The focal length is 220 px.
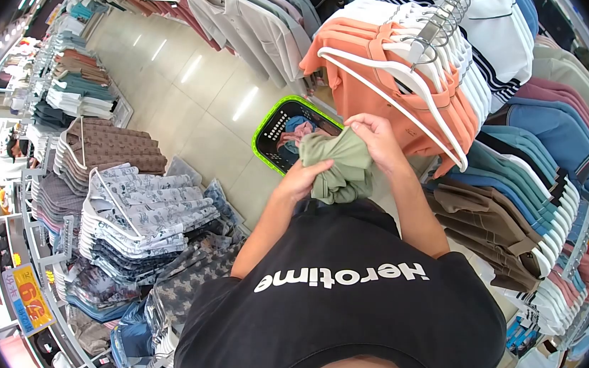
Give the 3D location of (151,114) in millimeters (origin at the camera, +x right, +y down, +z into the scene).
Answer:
(-1531, -755, 1885)

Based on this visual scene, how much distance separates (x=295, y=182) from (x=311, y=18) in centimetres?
48.2

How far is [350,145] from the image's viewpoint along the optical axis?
0.401 m

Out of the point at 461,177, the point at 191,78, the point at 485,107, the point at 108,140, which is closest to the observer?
the point at 485,107

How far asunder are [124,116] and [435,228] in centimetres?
291.0

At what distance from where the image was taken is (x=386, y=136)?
36.3cm

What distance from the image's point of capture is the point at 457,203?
1.661 ft

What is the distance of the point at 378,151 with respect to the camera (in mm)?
367

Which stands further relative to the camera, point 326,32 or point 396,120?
point 396,120

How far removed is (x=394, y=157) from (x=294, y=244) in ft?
0.768

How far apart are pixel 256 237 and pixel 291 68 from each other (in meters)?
0.535

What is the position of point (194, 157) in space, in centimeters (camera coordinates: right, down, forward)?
(-84.9, -22.8, 171.0)

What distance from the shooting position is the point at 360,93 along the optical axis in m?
0.590

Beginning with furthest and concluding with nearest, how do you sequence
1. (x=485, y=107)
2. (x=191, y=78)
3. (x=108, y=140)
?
1. (x=191, y=78)
2. (x=108, y=140)
3. (x=485, y=107)

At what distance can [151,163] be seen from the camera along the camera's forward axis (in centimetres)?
122.4

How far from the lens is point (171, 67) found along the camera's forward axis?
1.877m

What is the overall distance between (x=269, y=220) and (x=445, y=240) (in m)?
0.369

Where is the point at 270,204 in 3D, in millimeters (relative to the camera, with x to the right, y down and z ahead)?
(-49, 42, 439)

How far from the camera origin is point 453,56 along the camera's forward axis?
0.881ft

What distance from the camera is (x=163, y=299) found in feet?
1.687

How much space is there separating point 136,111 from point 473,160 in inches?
117.34
